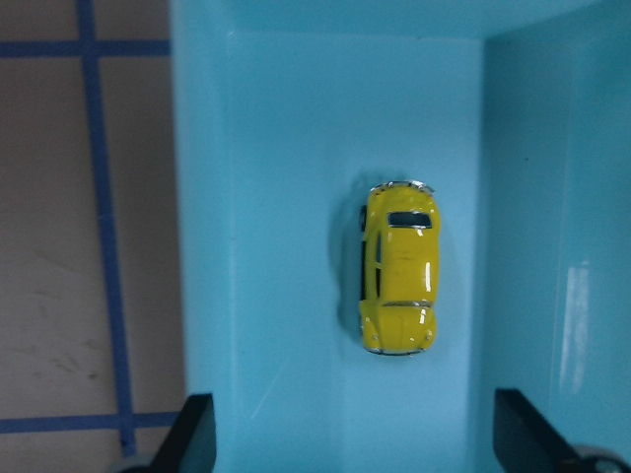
| depth at the spot at pixel x=354, y=81 | 28.4 cm |
| point-to-point distance the spot at pixel x=423, y=360–the spot at pixel x=594, y=408 | 12.6 cm |
| the spot at pixel x=123, y=433 distance from lens | 30.2 cm |
| Euclidean distance the spot at pixel x=380, y=119 to the spot at pixel x=469, y=24 | 7.6 cm |
| depth at the spot at pixel x=469, y=24 | 27.1 cm |
| the spot at pixel x=423, y=360 depth | 30.7 cm |
| Euclidean distance the spot at pixel x=354, y=81 to the spot at pixel x=55, y=271 | 22.3 cm |
| distance camera to the spot at pixel x=55, y=271 | 28.7 cm |
